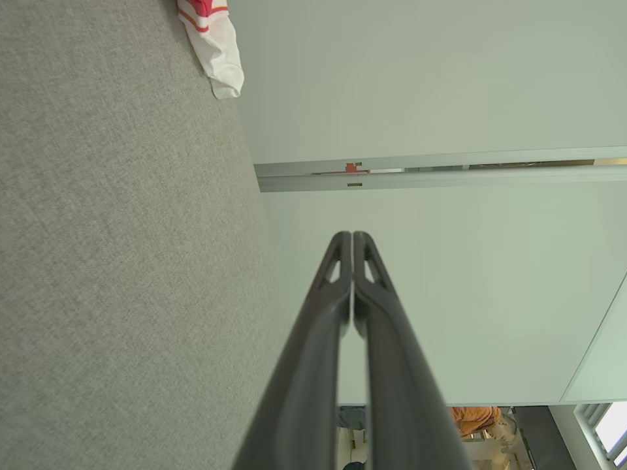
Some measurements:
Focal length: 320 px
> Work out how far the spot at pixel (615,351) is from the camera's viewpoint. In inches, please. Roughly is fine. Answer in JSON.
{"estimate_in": 38}
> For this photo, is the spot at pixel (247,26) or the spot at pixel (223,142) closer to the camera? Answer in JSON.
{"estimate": "spot at pixel (223,142)"}
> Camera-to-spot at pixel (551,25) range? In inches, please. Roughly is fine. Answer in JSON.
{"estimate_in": 20}
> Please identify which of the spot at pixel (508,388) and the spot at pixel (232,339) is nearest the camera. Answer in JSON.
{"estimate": "spot at pixel (232,339)"}
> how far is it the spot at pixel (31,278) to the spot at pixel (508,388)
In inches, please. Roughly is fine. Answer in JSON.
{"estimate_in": 56}
